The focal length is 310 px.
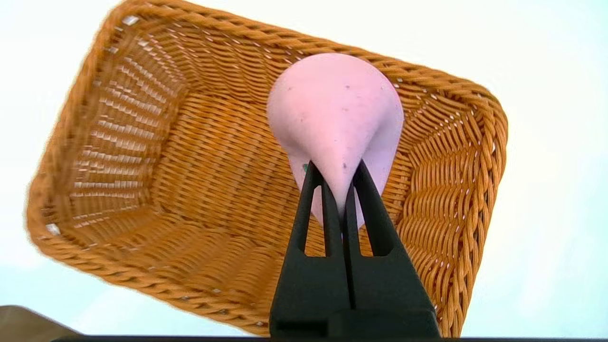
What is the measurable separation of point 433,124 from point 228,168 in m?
0.19

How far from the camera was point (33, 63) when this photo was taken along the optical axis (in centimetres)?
35.1

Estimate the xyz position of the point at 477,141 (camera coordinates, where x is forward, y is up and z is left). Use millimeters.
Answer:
(217, 21, -123)

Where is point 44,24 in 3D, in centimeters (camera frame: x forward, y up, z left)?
(36.1, 17.3, 30.6)

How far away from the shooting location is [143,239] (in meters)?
0.24

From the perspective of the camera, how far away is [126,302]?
0.29 meters

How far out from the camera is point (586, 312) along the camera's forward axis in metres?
0.27

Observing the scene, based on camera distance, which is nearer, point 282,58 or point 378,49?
point 282,58

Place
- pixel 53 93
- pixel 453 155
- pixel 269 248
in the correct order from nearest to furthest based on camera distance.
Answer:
1. pixel 453 155
2. pixel 269 248
3. pixel 53 93

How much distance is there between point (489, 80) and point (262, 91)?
23.3 centimetres

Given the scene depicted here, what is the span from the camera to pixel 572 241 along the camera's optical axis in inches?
11.08

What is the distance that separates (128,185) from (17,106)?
191mm

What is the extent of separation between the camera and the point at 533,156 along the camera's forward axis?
0.30m

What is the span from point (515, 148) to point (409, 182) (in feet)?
0.37

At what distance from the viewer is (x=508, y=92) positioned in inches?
12.27

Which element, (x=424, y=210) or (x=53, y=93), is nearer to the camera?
(x=424, y=210)

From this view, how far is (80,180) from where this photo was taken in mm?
231
